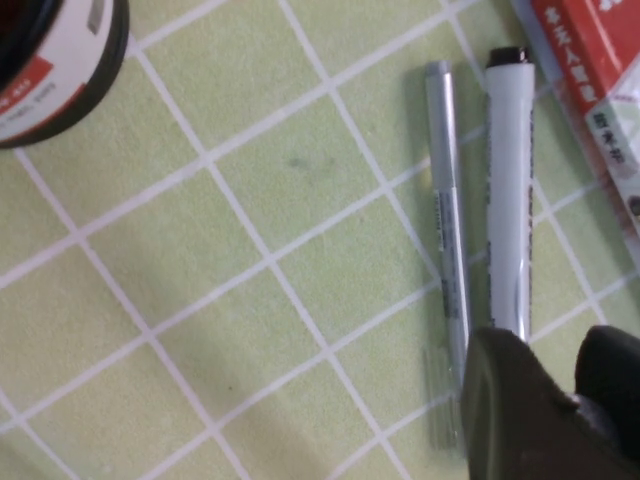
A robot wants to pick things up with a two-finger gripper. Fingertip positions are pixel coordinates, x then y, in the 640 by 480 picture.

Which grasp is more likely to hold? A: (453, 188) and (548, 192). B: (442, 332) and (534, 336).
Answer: A

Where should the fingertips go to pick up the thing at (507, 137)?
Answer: [[451, 198], [548, 192]]

